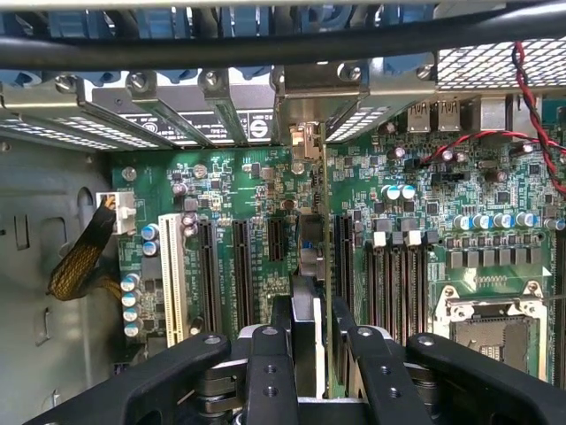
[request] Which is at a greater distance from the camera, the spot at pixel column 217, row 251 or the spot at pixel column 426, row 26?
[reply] spot at pixel column 217, row 251
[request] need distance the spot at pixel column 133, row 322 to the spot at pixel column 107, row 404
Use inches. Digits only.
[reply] 5.6
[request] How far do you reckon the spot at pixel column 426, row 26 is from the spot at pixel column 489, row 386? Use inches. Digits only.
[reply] 3.3
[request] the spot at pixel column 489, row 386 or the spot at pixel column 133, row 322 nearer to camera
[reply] spot at pixel column 489, row 386
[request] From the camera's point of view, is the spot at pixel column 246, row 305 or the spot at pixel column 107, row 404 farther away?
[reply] spot at pixel column 246, row 305
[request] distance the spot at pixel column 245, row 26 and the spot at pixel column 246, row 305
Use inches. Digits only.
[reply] 6.4
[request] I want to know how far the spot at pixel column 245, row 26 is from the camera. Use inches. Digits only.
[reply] 3.2
